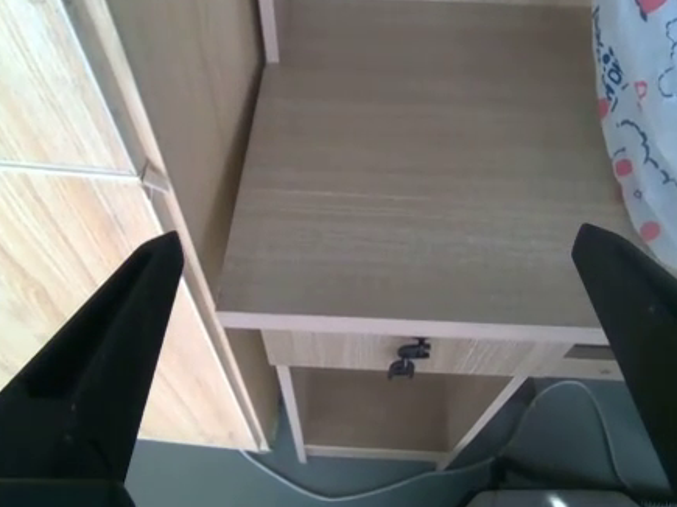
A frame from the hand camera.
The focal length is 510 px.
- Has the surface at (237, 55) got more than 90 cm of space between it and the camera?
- no
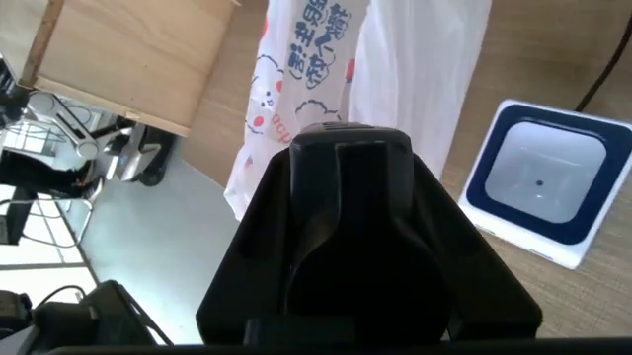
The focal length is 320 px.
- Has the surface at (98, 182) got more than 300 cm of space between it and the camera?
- no
